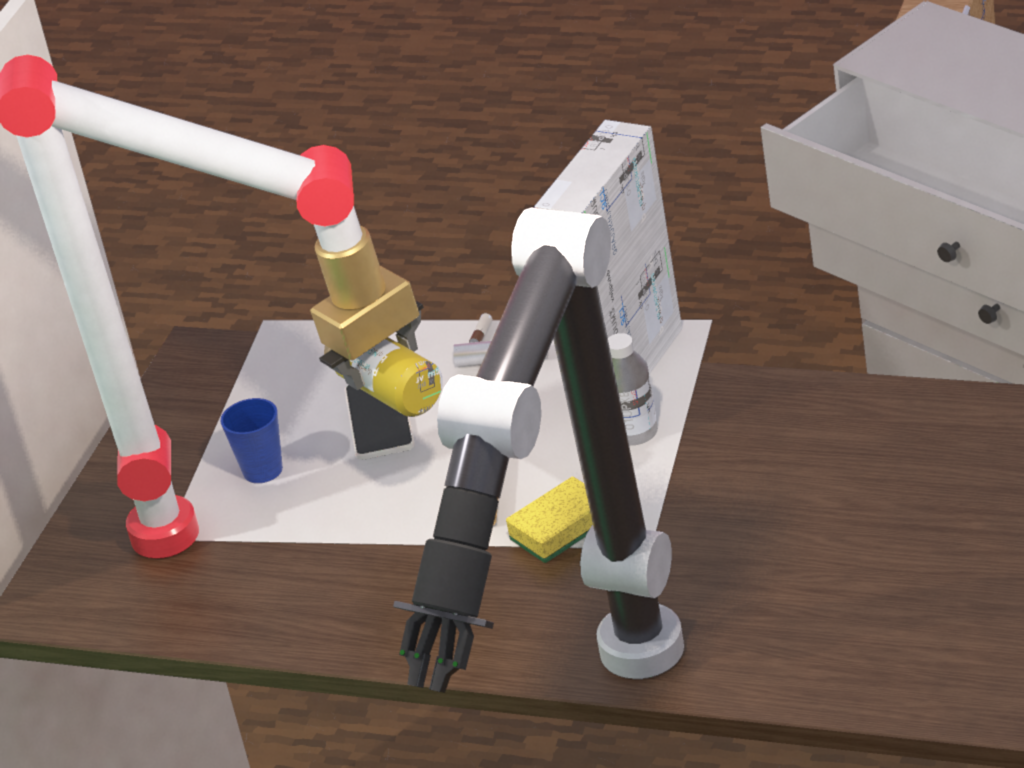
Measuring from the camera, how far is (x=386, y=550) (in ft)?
11.666

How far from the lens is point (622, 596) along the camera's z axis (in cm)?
327.7

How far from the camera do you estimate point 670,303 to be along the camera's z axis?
3758mm

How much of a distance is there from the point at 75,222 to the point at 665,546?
2.312ft

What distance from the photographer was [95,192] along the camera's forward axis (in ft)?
19.630

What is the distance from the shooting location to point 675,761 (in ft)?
14.855

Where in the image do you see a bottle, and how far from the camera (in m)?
(633, 390), 3.591 m

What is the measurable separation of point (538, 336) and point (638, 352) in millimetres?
777

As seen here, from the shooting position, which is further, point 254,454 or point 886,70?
point 886,70

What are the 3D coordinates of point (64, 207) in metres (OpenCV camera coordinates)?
(-0.467, -0.184, 3.338)

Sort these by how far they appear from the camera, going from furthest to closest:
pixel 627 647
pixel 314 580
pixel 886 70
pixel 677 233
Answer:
pixel 677 233 → pixel 886 70 → pixel 314 580 → pixel 627 647

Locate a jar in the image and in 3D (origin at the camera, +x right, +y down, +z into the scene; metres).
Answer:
[399,377], at (-0.121, -0.007, 3.452)

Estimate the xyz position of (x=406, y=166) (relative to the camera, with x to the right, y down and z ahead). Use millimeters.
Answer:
(-194, -400, 5887)

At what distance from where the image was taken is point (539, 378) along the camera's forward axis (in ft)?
12.356

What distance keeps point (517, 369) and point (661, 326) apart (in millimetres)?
860

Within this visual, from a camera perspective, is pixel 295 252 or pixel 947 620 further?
pixel 295 252

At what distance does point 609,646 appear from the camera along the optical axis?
3.318 meters

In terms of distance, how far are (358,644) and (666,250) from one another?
625 mm

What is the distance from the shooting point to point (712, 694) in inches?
129.40
